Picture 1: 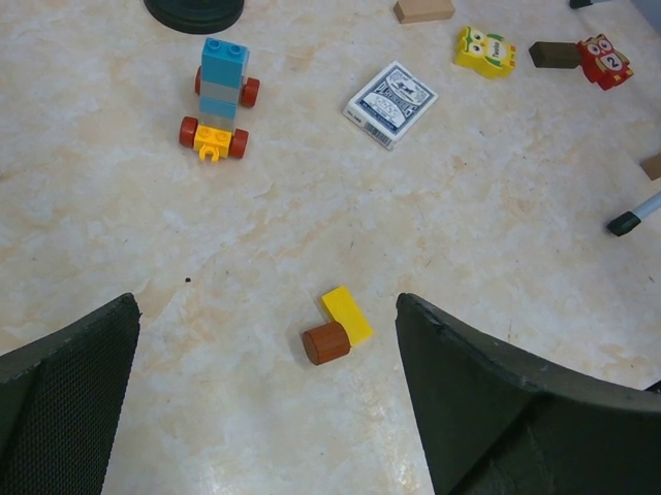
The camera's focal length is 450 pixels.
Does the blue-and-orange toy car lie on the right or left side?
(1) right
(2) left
2
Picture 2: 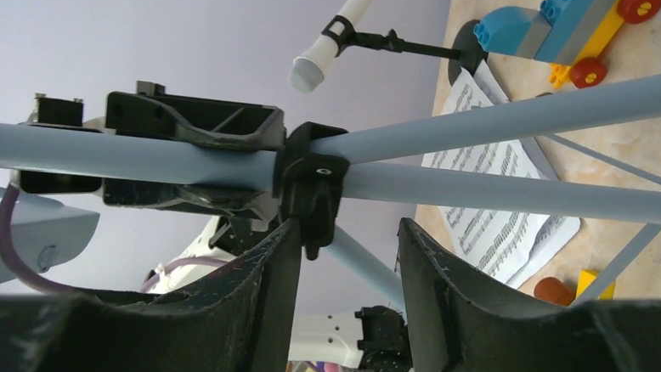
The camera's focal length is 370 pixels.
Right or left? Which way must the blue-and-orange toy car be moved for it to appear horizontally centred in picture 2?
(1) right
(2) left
2
